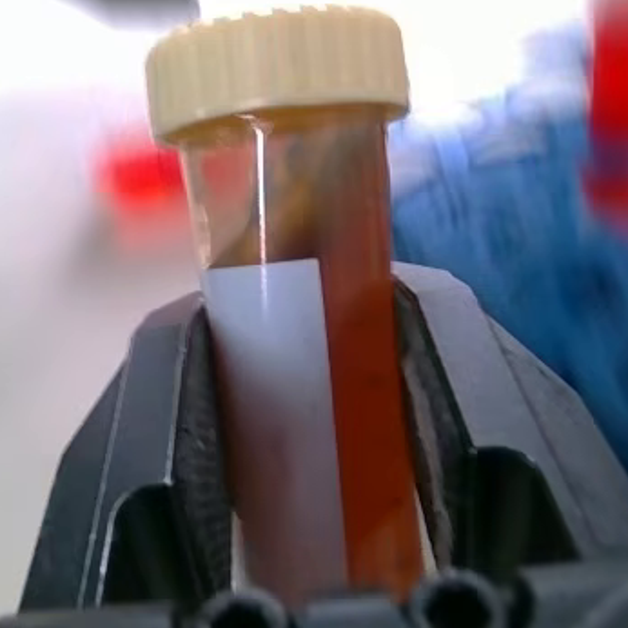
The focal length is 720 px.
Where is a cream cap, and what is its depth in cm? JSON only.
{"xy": [311, 57], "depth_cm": 7.7}
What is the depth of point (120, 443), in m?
0.067
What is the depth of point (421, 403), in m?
0.076
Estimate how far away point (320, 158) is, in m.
0.080
